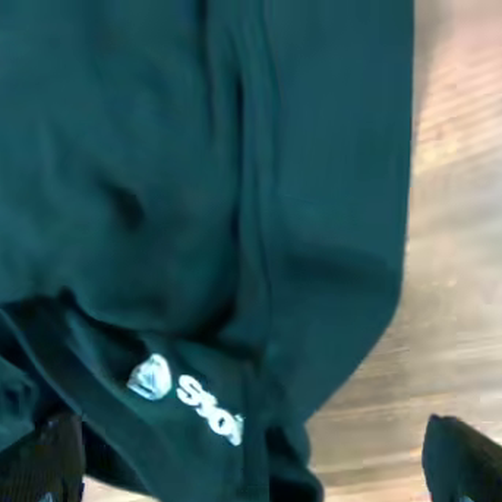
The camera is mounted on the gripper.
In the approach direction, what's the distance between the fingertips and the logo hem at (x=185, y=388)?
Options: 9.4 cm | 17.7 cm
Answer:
9.4 cm
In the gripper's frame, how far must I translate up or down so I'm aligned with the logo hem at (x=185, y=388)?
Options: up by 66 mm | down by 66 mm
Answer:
down by 66 mm
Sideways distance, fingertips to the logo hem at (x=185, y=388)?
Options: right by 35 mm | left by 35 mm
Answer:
left by 35 mm
